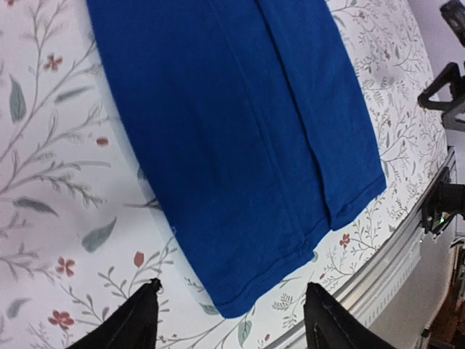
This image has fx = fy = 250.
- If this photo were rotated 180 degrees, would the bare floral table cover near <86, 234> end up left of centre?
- no
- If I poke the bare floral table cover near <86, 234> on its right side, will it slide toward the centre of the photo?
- no
